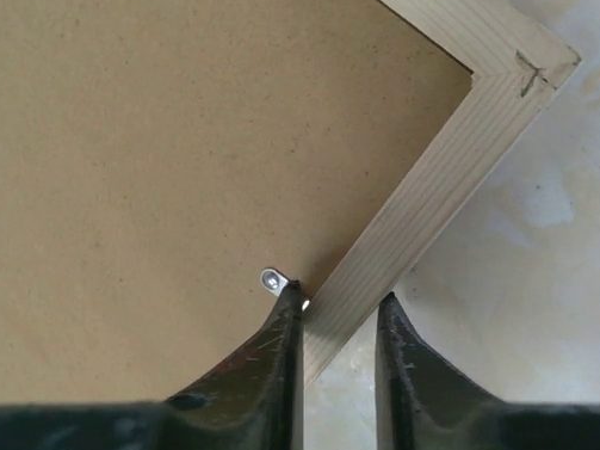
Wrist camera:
- Could you tell me how far apart the point at column 534, row 1 and the point at column 239, row 1 really are? No need to be exact.
- 8 centimetres
- Could you tell me how far apart the point at column 2, row 318 and the point at column 567, row 5 really are? No need to be exact.
- 24 centimetres
- Could you tell me how far apart the point at column 500, row 1 and the point at column 135, row 128 really are? No need to be exact.
- 12 centimetres
- camera to the point at column 2, row 318 distance pls
No need to be exact.
- 24 centimetres
- What's the distance to the point at column 567, row 5 from the camera position? No need to be exact.
- 12 centimetres
